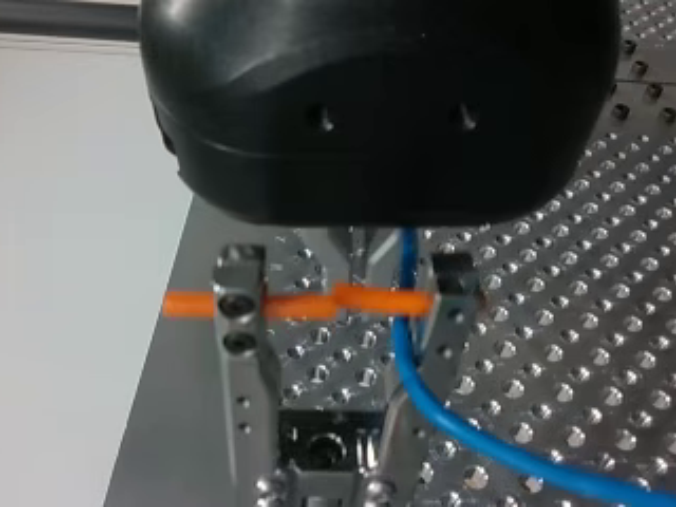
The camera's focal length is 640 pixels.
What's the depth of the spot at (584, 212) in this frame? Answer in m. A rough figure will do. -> 0.35 m
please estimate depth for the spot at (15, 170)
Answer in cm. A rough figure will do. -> 38 cm
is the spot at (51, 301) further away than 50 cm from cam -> nope
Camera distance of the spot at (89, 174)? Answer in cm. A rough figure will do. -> 38 cm
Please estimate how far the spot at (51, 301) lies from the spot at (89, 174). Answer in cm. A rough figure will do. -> 11 cm
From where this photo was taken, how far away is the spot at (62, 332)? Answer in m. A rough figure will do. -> 0.29 m
